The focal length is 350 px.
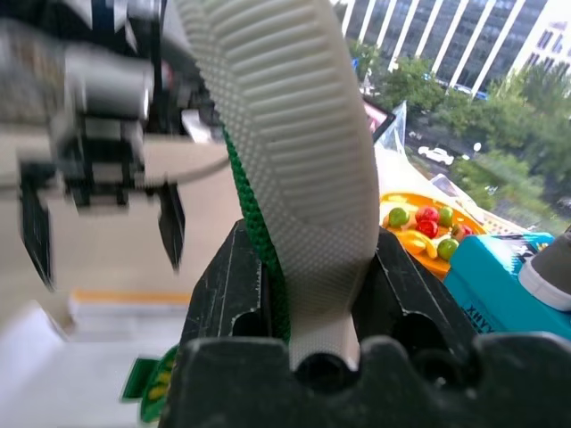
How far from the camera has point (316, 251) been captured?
0.065 m

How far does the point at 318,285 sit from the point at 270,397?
24mm

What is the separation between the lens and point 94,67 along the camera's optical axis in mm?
203

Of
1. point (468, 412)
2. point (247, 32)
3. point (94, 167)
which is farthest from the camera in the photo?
point (94, 167)

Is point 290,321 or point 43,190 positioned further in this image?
point 43,190

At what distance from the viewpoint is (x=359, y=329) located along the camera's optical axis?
74mm

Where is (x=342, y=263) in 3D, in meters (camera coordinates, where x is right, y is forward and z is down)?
(0.012, 0.067, 0.010)

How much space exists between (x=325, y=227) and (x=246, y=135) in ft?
0.082

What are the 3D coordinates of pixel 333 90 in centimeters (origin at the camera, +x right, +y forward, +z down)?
(1.0, 6.9, -2.4)

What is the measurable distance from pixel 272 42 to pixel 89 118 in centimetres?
18.8

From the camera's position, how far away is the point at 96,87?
0.676 ft

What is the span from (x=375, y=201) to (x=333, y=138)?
0.015 metres

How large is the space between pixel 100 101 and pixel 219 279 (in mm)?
194

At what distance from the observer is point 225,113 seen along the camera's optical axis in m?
0.074

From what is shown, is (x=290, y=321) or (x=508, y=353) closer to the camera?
(x=508, y=353)

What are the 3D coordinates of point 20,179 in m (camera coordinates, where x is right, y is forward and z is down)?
(-0.170, 0.228, -0.022)

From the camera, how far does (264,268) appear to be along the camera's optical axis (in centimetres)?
6.6

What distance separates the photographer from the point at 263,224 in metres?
0.067

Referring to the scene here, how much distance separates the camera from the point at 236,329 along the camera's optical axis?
0.062 meters

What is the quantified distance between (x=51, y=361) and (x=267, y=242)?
0.271 meters

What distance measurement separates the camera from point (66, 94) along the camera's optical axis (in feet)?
0.690

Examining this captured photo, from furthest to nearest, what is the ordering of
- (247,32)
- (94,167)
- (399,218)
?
1. (399,218)
2. (94,167)
3. (247,32)

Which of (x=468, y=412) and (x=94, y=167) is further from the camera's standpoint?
(x=94, y=167)
